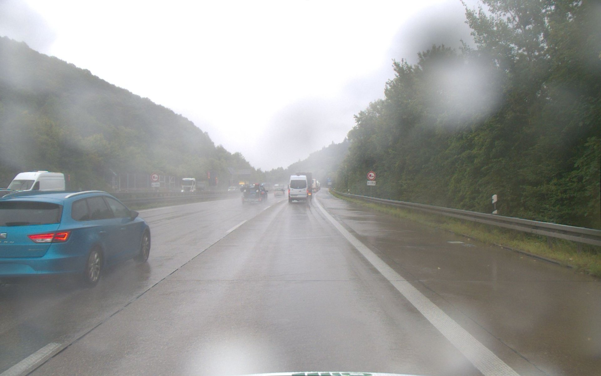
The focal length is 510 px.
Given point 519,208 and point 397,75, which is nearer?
point 519,208

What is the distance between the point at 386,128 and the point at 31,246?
130 feet

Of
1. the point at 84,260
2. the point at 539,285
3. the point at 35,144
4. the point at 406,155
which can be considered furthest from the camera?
the point at 35,144

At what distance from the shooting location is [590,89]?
17384mm

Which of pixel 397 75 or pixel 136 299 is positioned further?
pixel 397 75

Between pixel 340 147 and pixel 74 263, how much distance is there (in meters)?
38.5

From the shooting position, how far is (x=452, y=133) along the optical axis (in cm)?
2976

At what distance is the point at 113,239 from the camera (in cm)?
833

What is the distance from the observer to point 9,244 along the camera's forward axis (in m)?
5.75

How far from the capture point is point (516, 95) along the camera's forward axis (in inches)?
864

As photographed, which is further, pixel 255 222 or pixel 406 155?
pixel 406 155

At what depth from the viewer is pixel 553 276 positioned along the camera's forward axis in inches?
345

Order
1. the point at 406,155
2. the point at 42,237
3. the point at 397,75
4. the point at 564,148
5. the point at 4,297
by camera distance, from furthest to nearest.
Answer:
the point at 406,155
the point at 397,75
the point at 564,148
the point at 42,237
the point at 4,297

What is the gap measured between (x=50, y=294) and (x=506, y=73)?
1926 cm

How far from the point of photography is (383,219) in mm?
44189

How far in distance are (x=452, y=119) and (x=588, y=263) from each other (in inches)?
850

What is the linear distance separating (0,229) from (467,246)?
1289cm

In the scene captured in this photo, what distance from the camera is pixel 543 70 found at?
748 inches

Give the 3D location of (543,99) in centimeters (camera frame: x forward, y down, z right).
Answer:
(2126, -342, 1001)

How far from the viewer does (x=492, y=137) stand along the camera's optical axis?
76.4ft

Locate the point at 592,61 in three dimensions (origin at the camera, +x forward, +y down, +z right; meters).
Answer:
(15.06, -3.51, 8.56)

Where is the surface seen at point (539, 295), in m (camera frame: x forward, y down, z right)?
(7.16, 1.49, 3.31)

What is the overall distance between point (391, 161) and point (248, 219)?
29206mm
